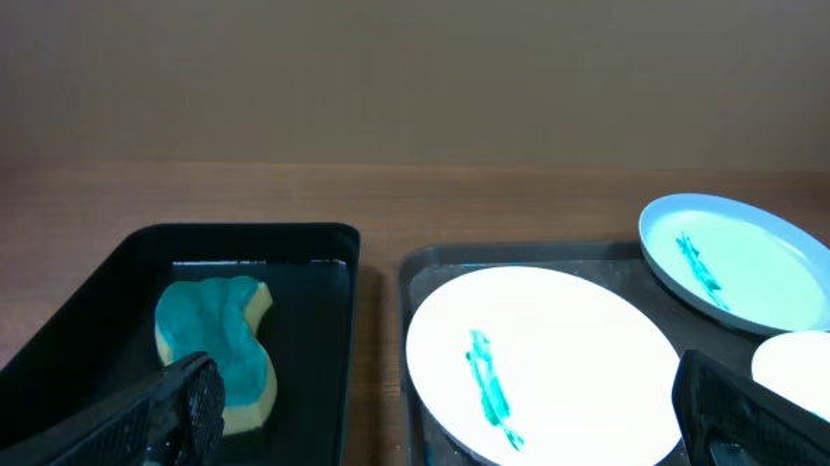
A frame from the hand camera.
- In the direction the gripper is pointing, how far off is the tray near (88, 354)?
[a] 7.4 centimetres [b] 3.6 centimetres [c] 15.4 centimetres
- [c] 15.4 centimetres
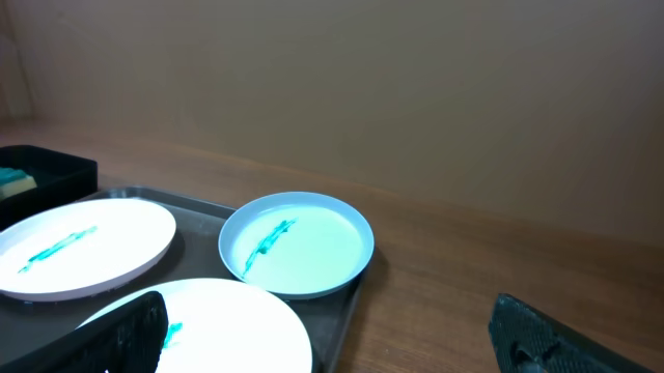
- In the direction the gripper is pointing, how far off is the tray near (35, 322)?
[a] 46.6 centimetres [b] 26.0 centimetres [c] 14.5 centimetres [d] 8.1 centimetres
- [c] 14.5 centimetres
